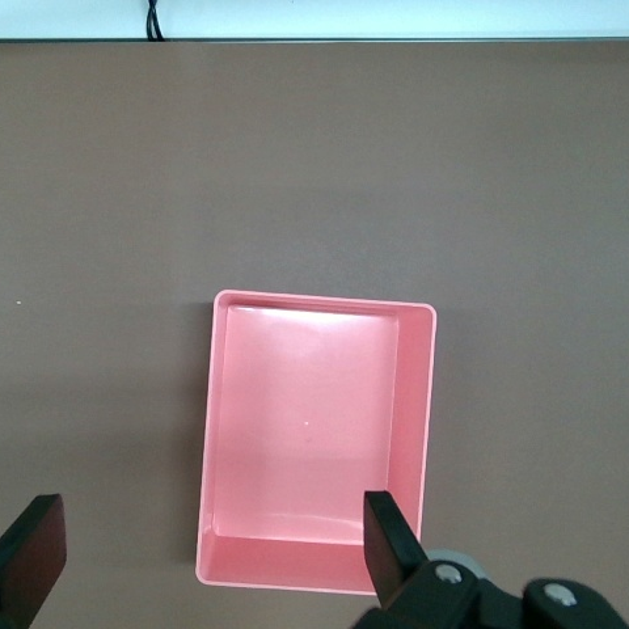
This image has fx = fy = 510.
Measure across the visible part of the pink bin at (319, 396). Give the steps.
Physical span ≈ 33.0 cm
Edge pixels: (305, 589), (326, 298)
Span in pixels = √((326 − 305)² + (589 − 298)²) = 292 px
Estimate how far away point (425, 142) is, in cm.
63.9
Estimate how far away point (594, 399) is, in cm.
64.2
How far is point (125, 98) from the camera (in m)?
0.641
